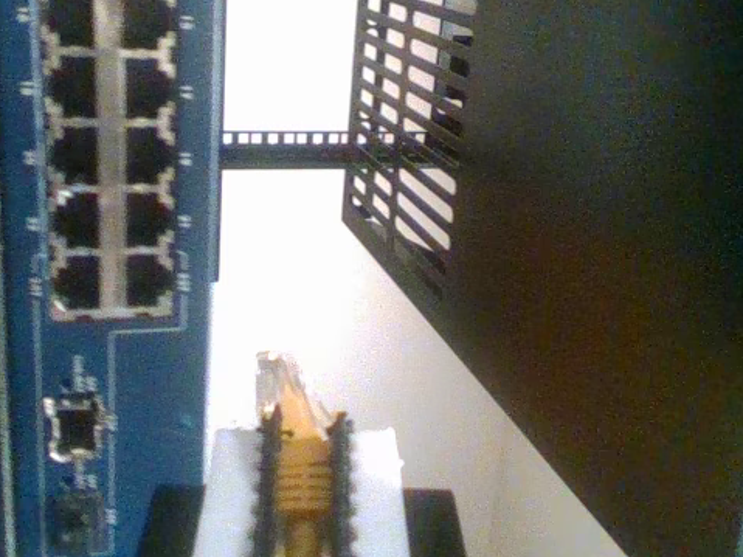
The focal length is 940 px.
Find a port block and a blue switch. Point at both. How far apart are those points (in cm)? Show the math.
Port block: pixel (110, 109), depth ≈ 19.1 cm
Blue switch: pixel (163, 387), depth ≈ 21.6 cm
Gap across the image ≈ 6.0 cm
Depth gap = 21.6 - 19.1 = 2.5 cm
Distance = √(gap across the image² + depth gap²) = √(6.0² + 2.5²) = 6.5 cm
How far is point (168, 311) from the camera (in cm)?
21.0
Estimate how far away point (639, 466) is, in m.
0.311
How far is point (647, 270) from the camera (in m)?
0.306
